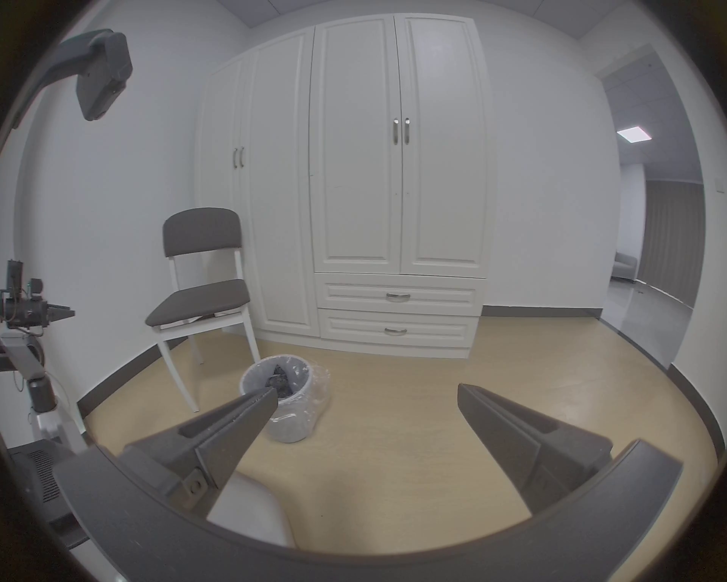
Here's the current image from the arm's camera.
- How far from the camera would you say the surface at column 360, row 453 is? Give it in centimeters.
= 52.0
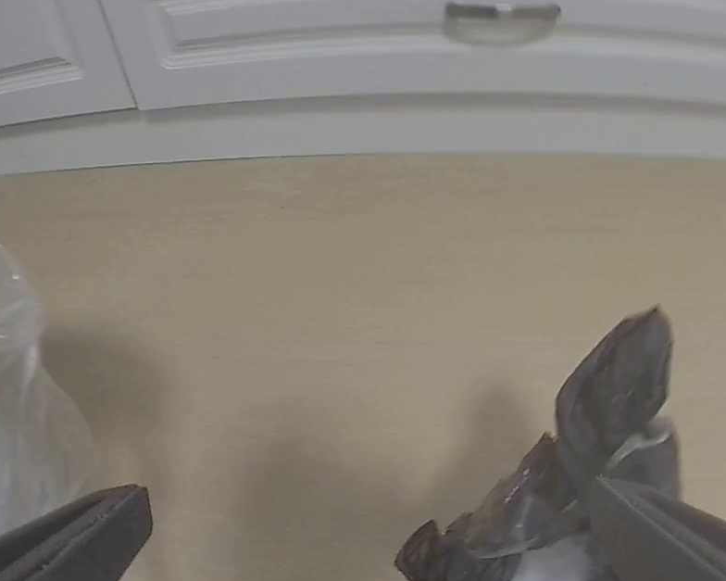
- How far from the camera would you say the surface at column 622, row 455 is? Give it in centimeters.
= 14.9
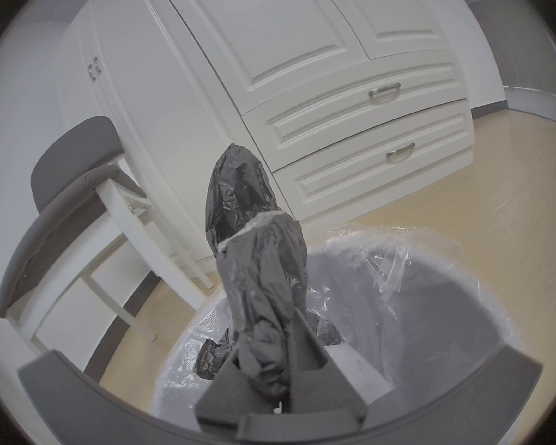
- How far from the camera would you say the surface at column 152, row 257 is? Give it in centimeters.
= 18.8
